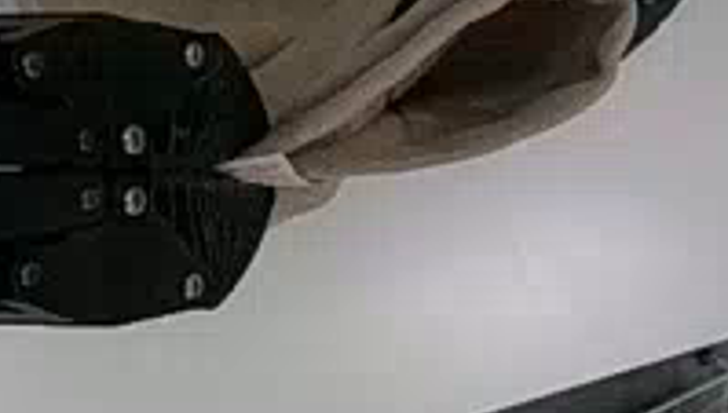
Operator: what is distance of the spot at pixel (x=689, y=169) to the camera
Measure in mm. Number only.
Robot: 526
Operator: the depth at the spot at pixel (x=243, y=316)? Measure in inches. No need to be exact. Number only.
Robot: 18
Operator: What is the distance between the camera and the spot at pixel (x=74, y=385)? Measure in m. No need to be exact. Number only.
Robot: 0.43
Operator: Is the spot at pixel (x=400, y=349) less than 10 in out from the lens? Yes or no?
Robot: No
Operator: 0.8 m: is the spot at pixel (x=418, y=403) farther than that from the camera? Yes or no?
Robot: No
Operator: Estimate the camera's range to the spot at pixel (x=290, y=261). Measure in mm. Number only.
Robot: 448
